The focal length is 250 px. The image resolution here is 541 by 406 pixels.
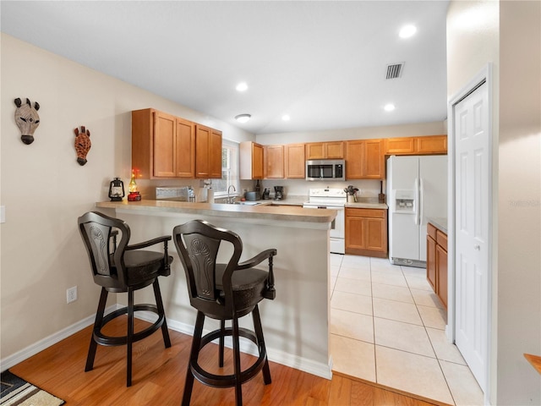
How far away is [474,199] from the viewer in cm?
166

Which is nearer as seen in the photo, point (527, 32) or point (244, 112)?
point (527, 32)

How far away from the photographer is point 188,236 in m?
1.35

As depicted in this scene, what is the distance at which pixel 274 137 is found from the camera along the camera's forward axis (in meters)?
5.66

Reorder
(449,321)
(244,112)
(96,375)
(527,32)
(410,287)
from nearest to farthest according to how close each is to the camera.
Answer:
1. (527,32)
2. (96,375)
3. (449,321)
4. (410,287)
5. (244,112)

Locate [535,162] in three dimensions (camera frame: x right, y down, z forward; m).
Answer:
(1.40, -0.21, 1.33)

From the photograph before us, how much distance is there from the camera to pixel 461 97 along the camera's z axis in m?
1.83

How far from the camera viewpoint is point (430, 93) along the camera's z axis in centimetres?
352

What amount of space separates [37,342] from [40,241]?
2.68 feet

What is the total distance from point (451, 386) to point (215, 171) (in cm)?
330

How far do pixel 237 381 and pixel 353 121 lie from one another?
4.49 metres

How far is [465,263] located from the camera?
6.01 ft

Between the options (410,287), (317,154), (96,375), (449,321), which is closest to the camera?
(96,375)

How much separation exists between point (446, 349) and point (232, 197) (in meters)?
3.79

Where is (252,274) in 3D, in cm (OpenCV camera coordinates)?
(-11, 45, 157)

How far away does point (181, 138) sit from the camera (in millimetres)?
3016

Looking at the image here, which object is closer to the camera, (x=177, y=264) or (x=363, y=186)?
(x=177, y=264)

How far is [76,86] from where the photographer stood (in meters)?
2.27

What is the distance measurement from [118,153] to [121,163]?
108 millimetres

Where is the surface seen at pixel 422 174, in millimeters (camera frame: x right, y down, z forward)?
(2330, -435, 3850)

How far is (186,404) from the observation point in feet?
4.74

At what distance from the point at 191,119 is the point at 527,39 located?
3.46m

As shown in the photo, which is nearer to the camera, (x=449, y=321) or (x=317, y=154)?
(x=449, y=321)
